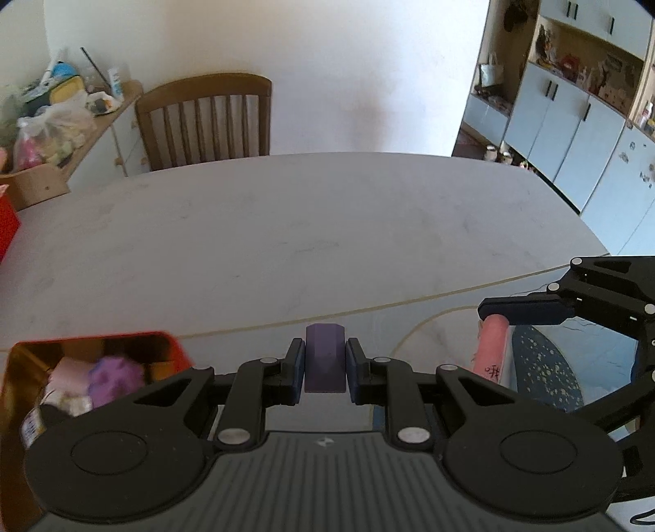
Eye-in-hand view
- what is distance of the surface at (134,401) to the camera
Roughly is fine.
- 0.07 meters
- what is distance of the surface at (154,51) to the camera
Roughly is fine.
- 0.68 meters
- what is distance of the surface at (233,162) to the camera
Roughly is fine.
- 0.45 meters
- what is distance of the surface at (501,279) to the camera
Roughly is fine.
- 0.33 meters
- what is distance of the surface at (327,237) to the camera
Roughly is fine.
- 0.35 meters
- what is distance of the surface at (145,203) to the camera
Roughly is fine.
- 0.38 meters
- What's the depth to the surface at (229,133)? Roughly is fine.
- 0.94 meters
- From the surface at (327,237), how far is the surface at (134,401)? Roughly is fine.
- 0.30 meters
